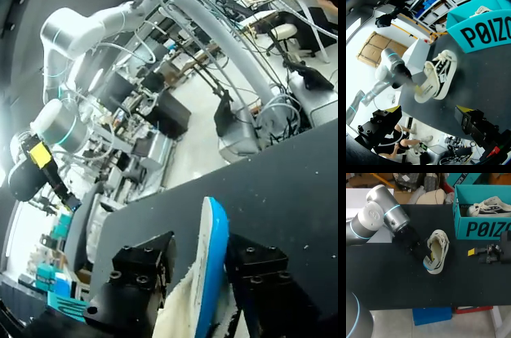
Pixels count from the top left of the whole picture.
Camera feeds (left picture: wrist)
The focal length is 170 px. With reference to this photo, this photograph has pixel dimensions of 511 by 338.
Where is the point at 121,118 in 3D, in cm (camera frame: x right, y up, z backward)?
(-68.7, 70.7, -229.5)

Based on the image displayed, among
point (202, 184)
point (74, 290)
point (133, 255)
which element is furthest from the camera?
point (74, 290)

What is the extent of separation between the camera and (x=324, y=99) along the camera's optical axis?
52.3 cm

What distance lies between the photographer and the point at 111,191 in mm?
3344

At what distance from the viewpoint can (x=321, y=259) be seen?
91 millimetres

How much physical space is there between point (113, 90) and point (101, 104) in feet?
0.89

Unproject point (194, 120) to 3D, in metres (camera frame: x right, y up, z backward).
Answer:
(0.320, 0.650, -2.230)

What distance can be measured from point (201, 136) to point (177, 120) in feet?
1.52

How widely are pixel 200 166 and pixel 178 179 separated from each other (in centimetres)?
30.0

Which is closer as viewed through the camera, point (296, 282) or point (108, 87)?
point (296, 282)

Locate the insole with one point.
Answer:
(213, 221)

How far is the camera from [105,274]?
0.41 m

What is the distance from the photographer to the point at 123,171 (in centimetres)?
239.1

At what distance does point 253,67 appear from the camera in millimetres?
668

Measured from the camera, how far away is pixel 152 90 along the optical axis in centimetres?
389.1

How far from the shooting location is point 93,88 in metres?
4.71

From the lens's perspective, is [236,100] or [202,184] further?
[236,100]

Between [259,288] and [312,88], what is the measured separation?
101.1 cm
